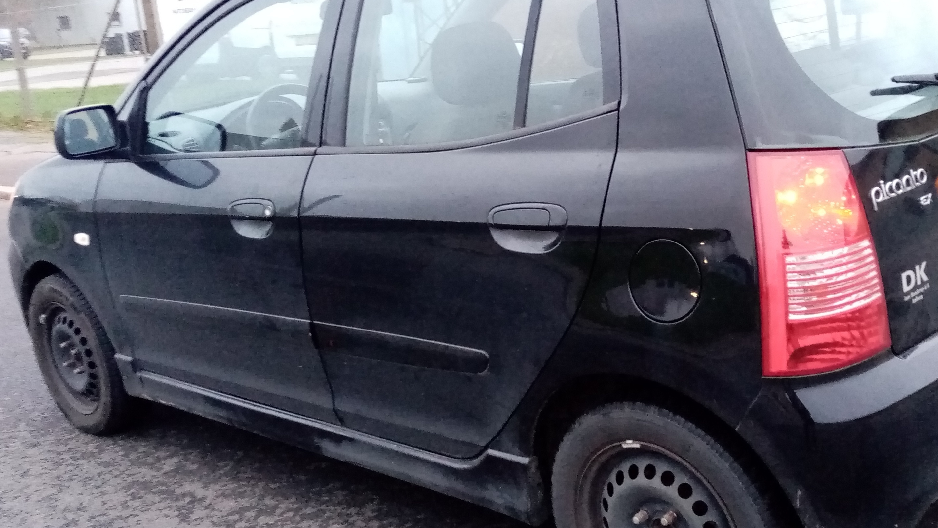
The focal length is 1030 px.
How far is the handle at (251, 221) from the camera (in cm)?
260.5
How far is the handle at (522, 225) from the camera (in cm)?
199.7
